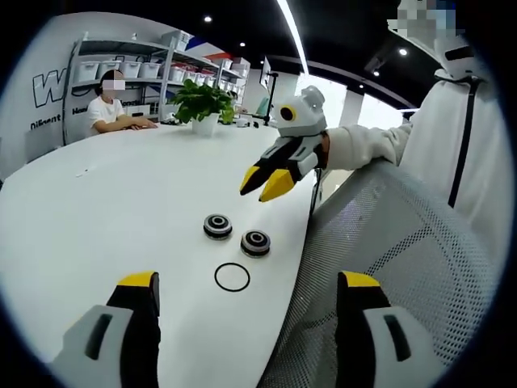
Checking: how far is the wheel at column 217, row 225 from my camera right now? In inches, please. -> Looks like 9.7in.
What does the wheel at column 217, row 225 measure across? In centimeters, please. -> Probably around 4.1cm.
